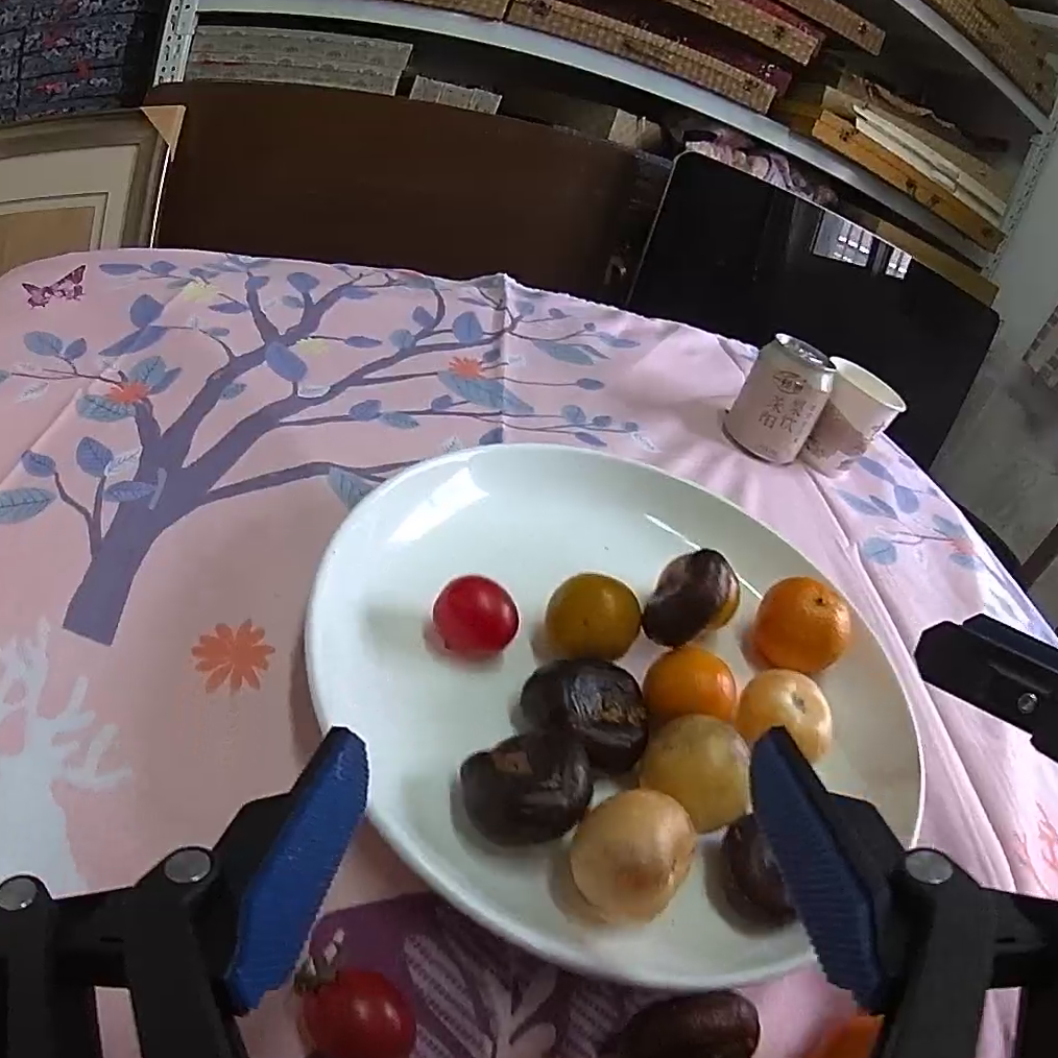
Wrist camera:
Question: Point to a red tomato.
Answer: (476, 617)

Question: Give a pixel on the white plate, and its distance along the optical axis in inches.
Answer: (401, 557), 9.9 in

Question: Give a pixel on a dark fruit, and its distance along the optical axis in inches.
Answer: (688, 1042), 5.4 in

